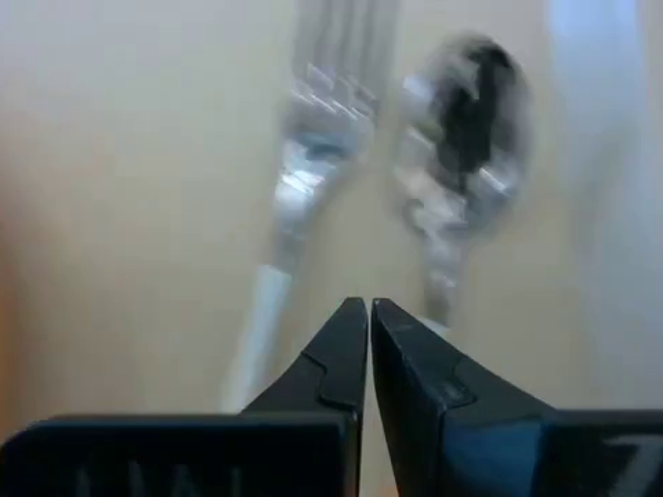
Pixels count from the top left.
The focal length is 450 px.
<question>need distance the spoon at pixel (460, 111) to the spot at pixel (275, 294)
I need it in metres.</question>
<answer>roughly 0.084 m</answer>
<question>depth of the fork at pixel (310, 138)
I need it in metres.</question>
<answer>roughly 0.145 m</answer>
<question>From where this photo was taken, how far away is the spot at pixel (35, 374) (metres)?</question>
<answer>roughly 0.145 m</answer>
